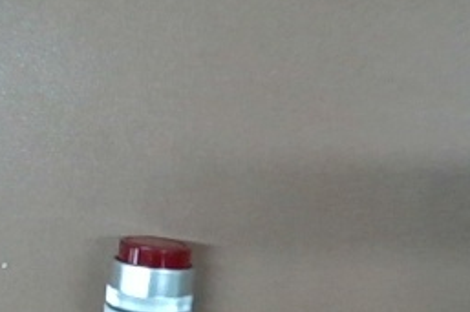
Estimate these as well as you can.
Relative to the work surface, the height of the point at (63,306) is 0 cm.
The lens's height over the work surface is 24 cm.
